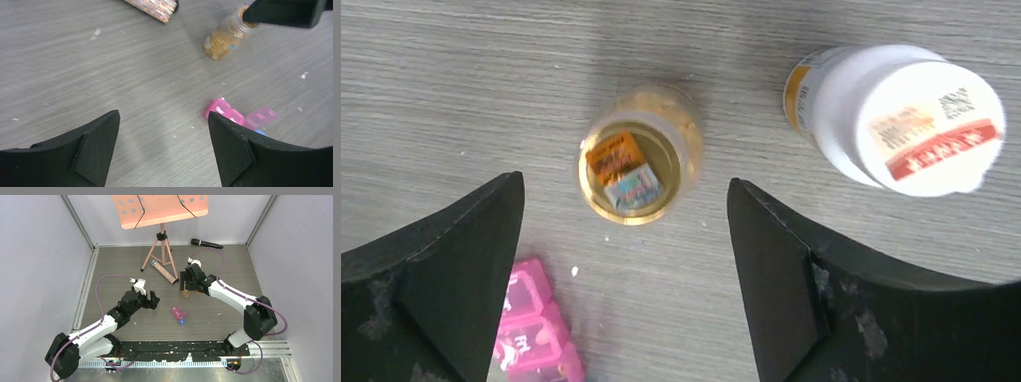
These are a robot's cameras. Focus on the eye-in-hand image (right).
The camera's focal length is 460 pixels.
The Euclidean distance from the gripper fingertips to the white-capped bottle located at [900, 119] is 8.5 centimetres.
